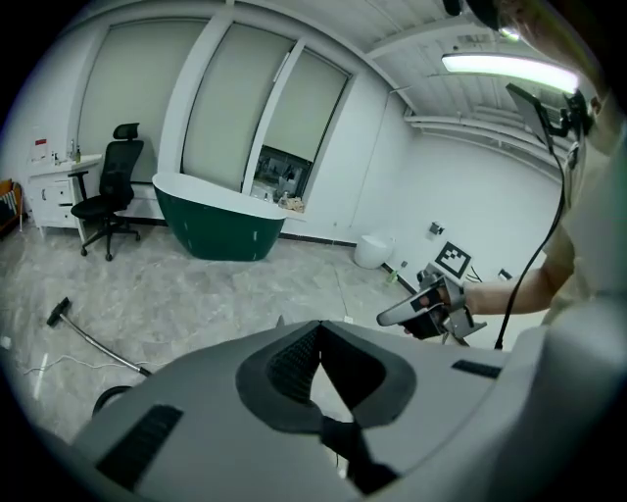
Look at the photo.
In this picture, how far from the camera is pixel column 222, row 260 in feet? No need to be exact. 4 ft.
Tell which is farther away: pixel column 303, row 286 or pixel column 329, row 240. Pixel column 329, row 240.
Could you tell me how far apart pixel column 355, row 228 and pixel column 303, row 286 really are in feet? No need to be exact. 5 ft.
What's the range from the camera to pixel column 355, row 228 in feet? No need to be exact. 9 ft.
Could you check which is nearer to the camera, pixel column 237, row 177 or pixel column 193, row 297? Pixel column 193, row 297.
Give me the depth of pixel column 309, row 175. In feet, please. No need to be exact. 7 ft.
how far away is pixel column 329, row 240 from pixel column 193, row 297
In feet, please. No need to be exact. 7 ft.
